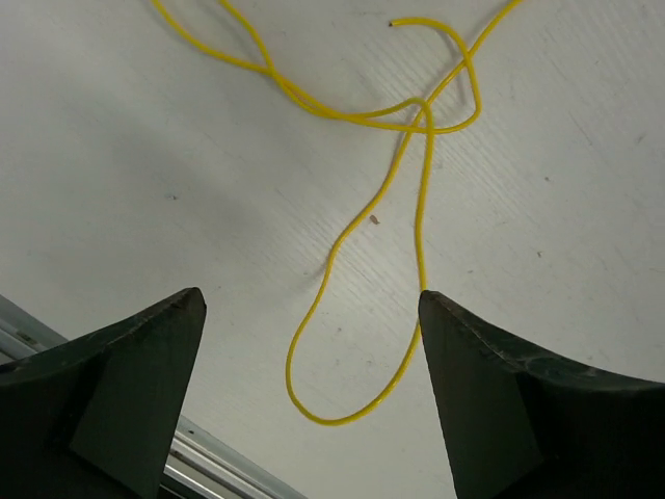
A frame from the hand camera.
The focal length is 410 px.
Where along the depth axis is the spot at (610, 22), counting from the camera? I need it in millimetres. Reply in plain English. In this image, the depth of the spot at (610, 22) is roughly 201 millimetres.
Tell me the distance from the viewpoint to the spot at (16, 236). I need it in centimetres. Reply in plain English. The estimated depth of the spot at (16, 236) from the camera is 25.1 centimetres.
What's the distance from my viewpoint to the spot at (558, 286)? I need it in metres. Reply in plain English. Along the camera's viewing axis, the spot at (558, 286) is 0.260 metres out.
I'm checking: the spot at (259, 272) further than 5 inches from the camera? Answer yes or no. yes
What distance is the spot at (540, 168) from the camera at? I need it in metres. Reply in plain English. Relative to the camera, the spot at (540, 168) sits at a depth of 0.230 metres.
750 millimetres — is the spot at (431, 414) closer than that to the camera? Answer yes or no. yes
